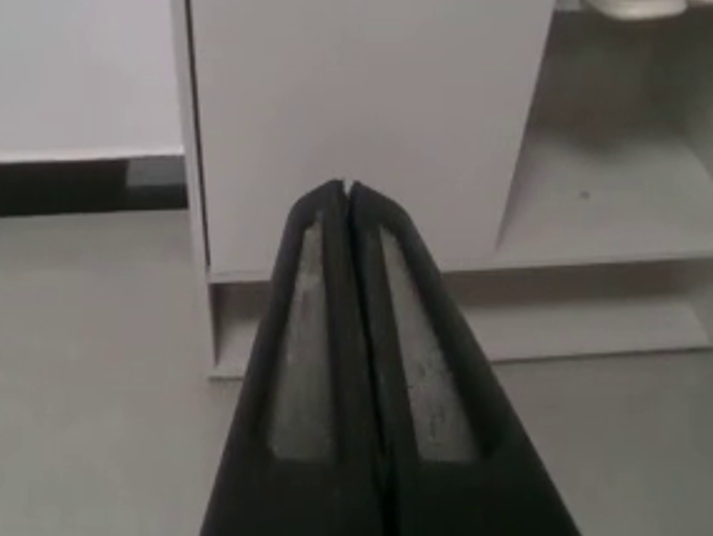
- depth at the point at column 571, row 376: 32.9 inches
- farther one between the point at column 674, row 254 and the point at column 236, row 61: the point at column 674, row 254
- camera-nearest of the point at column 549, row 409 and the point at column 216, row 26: the point at column 216, row 26
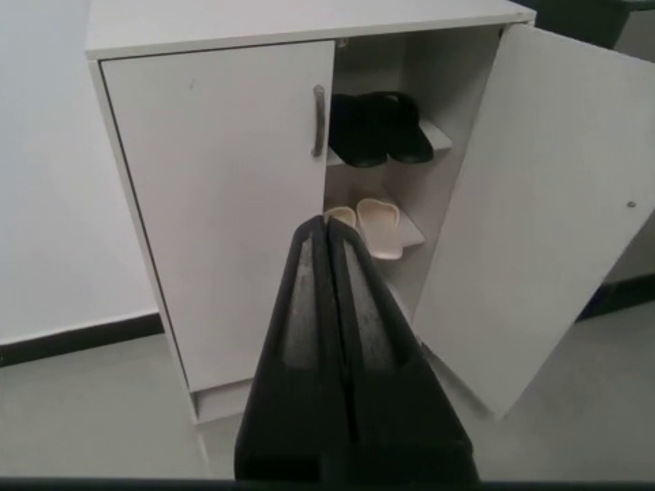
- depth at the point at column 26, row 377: 37.3 inches
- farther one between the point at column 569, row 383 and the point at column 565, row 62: the point at column 569, row 383
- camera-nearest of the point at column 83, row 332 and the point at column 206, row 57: the point at column 206, row 57
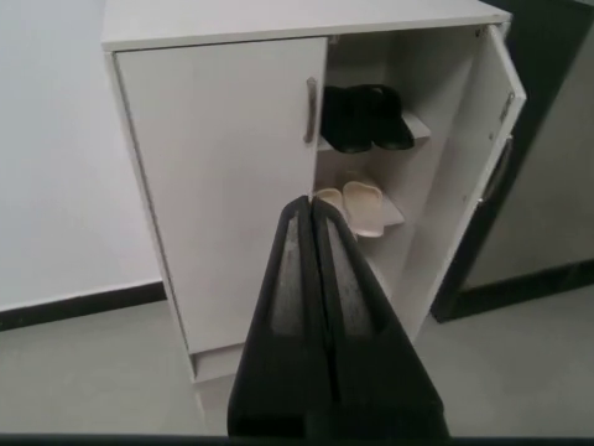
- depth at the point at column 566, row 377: 41.9 inches
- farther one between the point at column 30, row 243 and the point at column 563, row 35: the point at column 30, row 243
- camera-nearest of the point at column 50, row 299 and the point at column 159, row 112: the point at column 159, row 112
